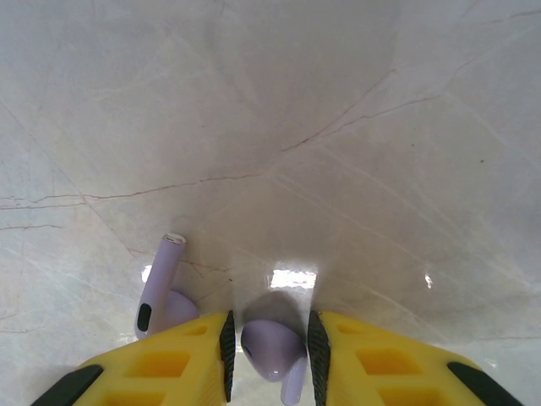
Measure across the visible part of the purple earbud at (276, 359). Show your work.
Real size ≈ 1.4 cm
Endpoints: (260, 373), (301, 339)
Apparent size = √((301 − 260)² + (373 − 339)²) = 53 px
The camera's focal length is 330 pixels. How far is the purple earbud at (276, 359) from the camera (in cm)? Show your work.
Distance = focal length × real size / apparent size = 330 × 1.4 / 53 = 8.7 cm
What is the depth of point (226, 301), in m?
0.093
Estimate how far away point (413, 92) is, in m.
0.065
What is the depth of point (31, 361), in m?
0.115
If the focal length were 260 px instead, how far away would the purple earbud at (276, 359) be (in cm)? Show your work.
Distance = focal length × real size / apparent size = 260 × 1.4 / 53 = 6.9 cm
